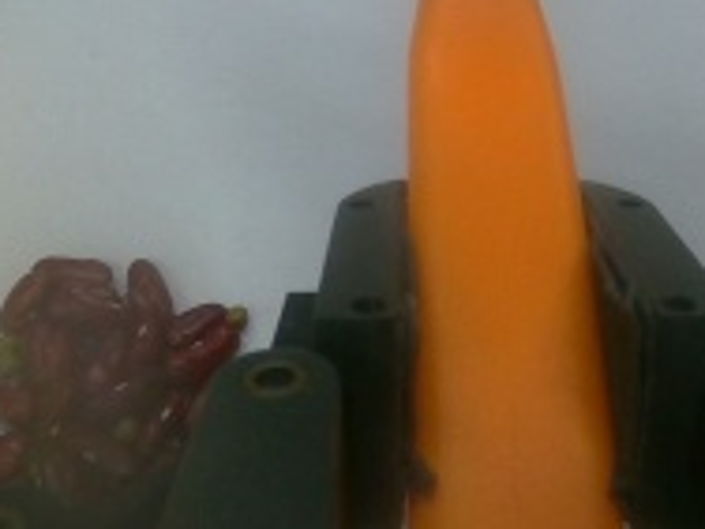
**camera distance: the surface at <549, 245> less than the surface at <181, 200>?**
Yep.

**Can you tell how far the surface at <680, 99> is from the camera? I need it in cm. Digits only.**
19.2

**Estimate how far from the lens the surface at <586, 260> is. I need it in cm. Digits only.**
9.2

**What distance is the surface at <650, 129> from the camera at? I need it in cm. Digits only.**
18.8

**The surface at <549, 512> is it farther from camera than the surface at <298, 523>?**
Yep.

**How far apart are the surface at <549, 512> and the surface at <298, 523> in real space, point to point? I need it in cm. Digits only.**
3.2

